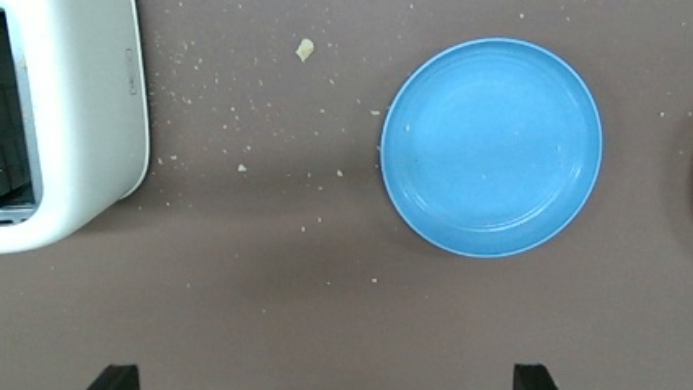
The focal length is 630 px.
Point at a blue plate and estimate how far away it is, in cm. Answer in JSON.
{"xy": [491, 136], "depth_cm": 58.0}
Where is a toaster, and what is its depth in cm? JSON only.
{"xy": [28, 0], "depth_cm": 39.3}
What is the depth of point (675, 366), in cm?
63.4
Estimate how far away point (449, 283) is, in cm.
60.8
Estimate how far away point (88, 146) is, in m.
0.43
